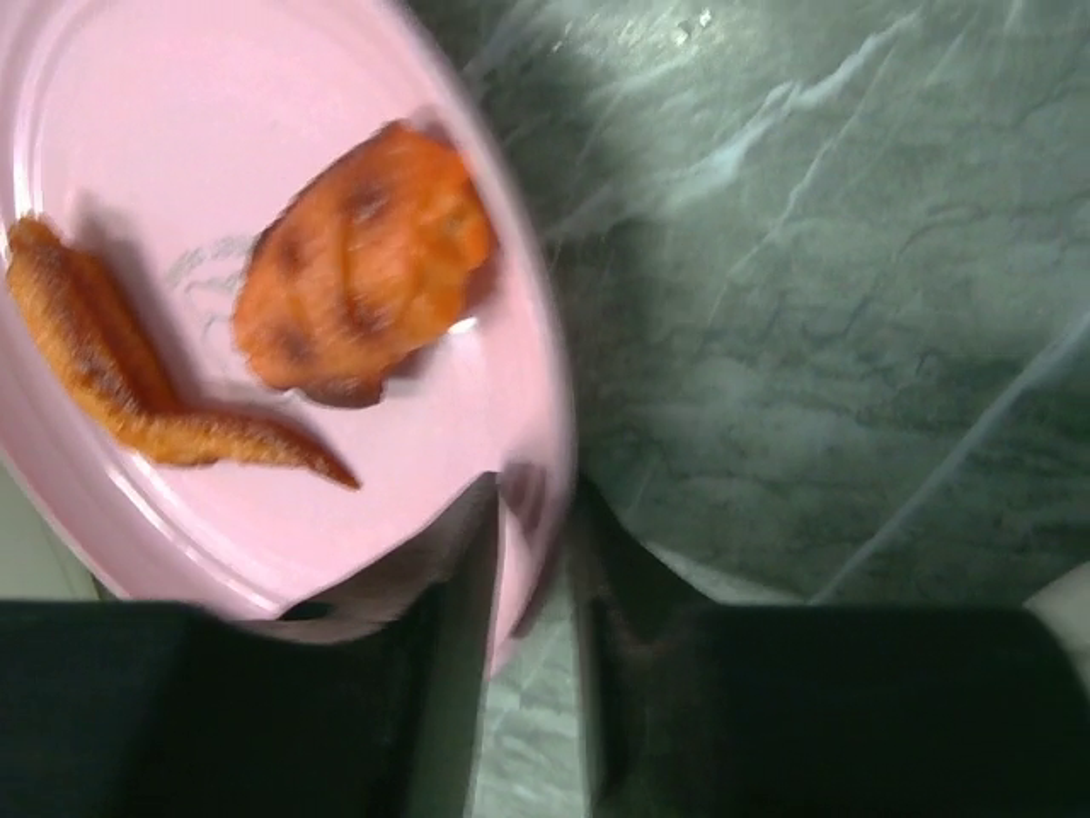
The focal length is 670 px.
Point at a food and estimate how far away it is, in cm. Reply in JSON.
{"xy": [361, 271], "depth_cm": 12.1}
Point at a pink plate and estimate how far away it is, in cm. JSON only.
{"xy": [167, 123], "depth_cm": 15.2}
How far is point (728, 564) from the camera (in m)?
0.142
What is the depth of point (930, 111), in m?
0.096
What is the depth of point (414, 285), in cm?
11.9
